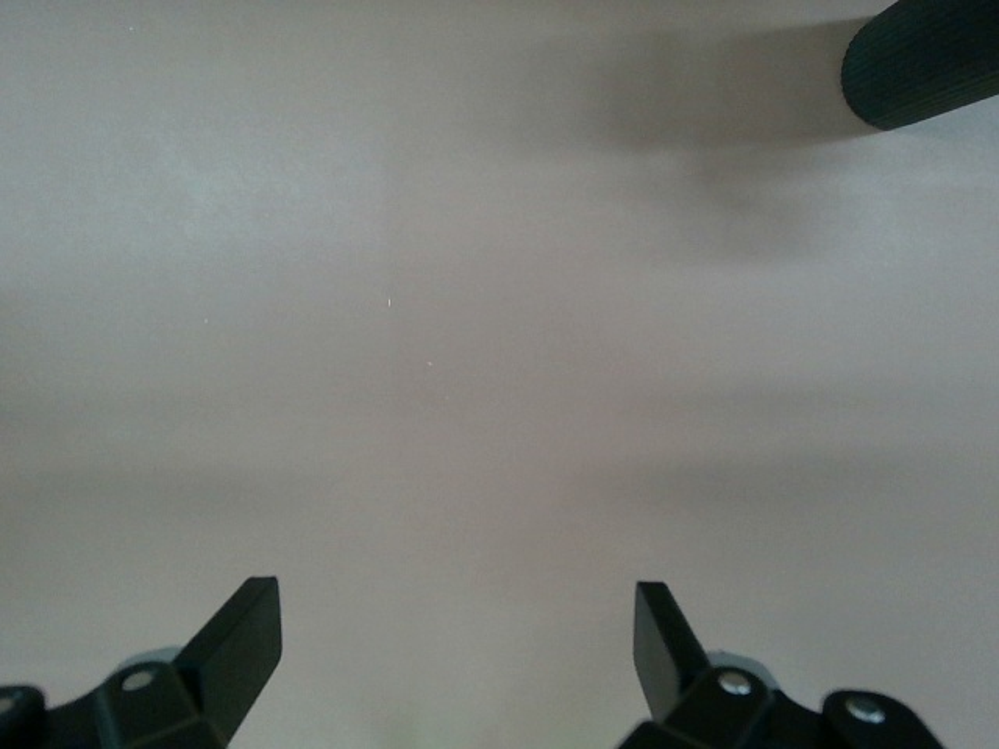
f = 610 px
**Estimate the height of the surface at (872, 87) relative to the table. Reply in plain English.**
It's 4.5 centimetres up.

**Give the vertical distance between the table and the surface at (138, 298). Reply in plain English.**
Its height is 0.0 centimetres.

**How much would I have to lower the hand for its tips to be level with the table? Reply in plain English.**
The tips are 41.2 centimetres up.

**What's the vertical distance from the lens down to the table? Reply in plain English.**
The camera is at 56.2 centimetres.

